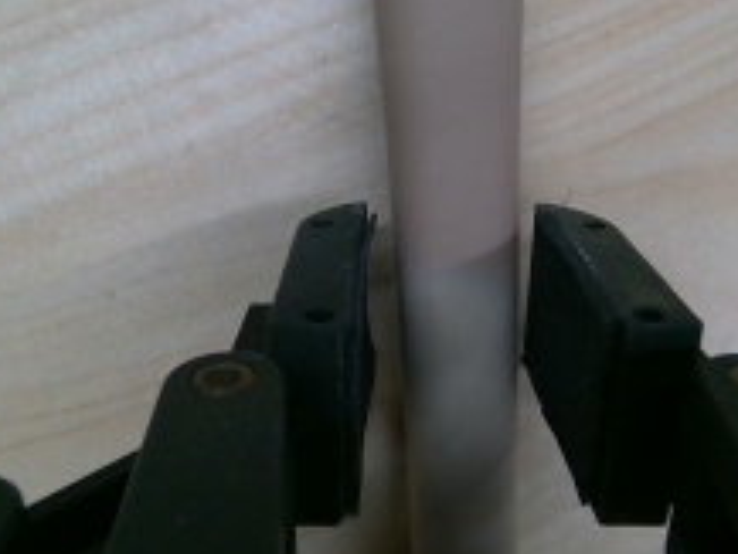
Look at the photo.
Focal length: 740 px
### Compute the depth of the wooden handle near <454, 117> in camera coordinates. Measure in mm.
84

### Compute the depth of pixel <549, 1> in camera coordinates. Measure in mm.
111

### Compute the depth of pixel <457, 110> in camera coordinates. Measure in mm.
83

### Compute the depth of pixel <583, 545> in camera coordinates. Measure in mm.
111

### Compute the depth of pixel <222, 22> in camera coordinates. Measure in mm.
111

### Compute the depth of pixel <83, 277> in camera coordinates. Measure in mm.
112

